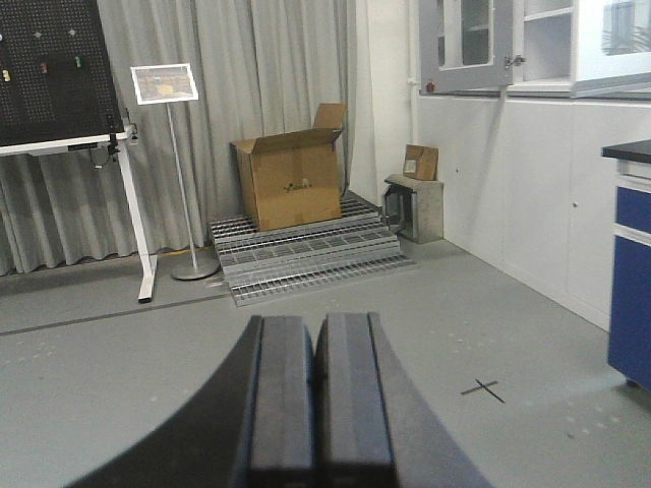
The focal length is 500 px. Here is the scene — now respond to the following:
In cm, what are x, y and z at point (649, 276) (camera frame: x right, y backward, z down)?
(89.7, -135.2, 14.6)

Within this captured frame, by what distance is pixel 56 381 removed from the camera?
1888 mm

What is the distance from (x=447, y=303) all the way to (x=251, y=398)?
2251 mm

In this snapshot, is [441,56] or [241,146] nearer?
[441,56]

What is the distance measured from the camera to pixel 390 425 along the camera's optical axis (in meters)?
0.079

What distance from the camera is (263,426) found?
78 millimetres

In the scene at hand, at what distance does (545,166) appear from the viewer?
2.076 m

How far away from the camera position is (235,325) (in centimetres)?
218.6

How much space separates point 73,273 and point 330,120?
1.766m

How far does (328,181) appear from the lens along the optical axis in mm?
2812

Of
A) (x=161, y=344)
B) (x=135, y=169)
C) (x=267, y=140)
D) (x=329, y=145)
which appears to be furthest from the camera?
(x=135, y=169)

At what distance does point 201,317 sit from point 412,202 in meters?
1.379

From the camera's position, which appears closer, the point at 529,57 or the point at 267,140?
the point at 529,57

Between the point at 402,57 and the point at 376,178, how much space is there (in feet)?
2.582

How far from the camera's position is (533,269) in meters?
2.280

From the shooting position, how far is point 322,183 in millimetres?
2804

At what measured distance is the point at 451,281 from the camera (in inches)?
96.54

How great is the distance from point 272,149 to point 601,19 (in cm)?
166.9

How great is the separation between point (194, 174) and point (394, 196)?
1245mm

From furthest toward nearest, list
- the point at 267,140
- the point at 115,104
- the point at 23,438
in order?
the point at 267,140, the point at 115,104, the point at 23,438

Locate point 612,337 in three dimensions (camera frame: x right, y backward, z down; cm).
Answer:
(89.8, -152.0, 34.8)

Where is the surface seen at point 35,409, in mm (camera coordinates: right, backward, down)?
(-958, -1726, 644)

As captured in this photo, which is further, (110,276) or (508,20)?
(110,276)
